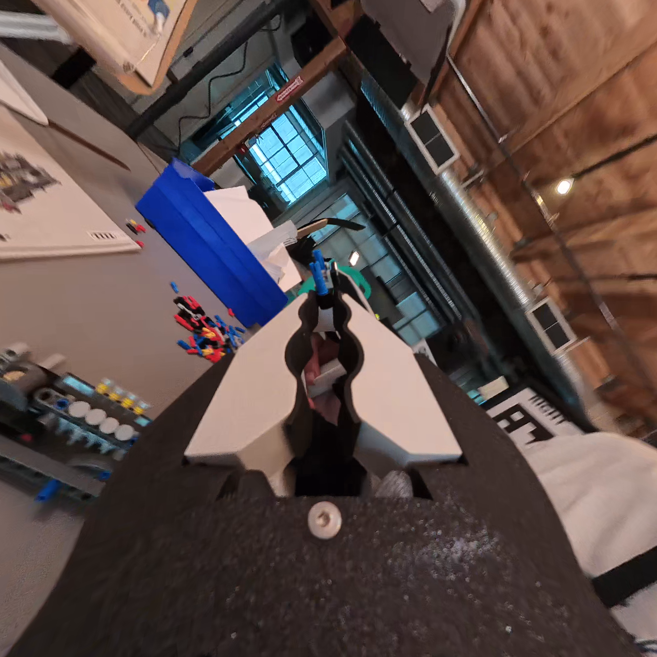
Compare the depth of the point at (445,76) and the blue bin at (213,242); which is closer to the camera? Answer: blue bin at (213,242)
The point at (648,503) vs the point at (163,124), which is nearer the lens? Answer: point at (648,503)
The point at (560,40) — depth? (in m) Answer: 2.18
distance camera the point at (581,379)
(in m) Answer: 3.55
